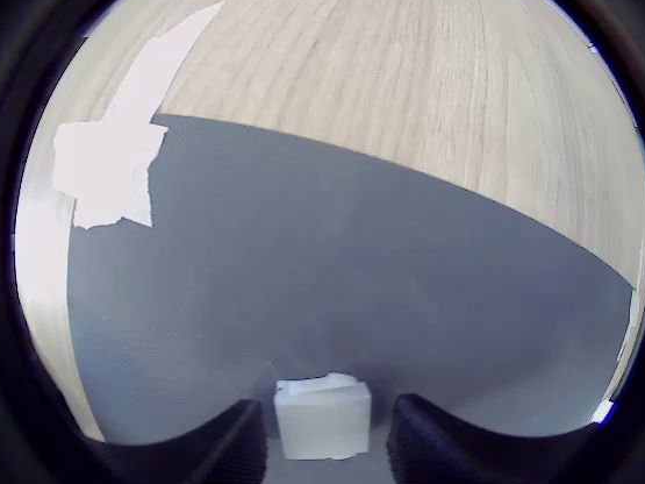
Distance of the white terminal at pixel x=322, y=417 from the lens? Measure in millimetres. Just the number.
Answer: 72
What's the distance from my viewpoint to the surface at x=298, y=137? Measure in millimetres. Just the number.
Answer: 84
Need depth of the surface at x=131, y=280 from the camera. Measure in millimetres. Just the number.
Answer: 80
